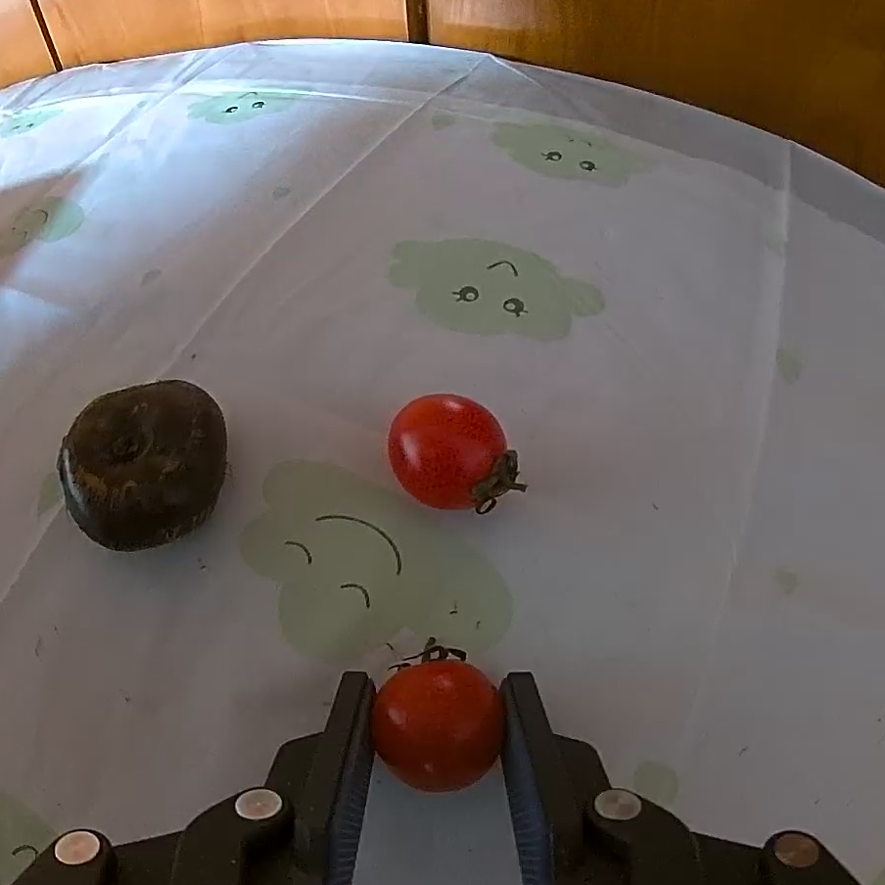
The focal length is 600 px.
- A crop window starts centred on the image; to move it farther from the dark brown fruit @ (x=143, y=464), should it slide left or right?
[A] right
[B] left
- A
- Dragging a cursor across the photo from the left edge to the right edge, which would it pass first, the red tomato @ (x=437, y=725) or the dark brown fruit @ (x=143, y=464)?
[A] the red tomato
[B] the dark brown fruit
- B
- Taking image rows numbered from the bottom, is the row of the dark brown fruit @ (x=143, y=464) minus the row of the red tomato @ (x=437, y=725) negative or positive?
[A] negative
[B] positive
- B
